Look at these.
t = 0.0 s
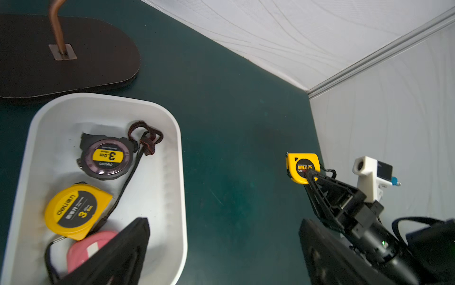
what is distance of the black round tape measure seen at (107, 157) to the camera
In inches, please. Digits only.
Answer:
8.6
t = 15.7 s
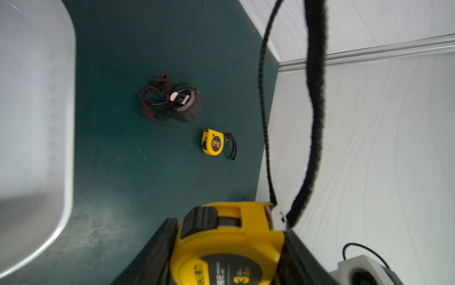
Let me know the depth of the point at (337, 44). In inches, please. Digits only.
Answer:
20.2
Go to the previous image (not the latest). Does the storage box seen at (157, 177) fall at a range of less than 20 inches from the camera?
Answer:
yes
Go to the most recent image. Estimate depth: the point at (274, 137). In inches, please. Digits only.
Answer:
24.4
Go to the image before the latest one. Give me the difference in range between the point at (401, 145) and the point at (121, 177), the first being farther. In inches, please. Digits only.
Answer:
8.5
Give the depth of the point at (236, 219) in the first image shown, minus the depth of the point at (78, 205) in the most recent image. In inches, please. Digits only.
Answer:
4.9
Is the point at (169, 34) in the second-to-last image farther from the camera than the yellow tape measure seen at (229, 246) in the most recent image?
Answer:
yes
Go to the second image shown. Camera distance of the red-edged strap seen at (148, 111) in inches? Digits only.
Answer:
10.2
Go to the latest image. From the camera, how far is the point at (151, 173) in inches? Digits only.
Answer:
11.2
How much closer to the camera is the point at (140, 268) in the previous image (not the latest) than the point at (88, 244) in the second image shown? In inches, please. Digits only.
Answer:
5.4
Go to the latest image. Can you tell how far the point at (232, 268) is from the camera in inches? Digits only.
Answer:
2.9
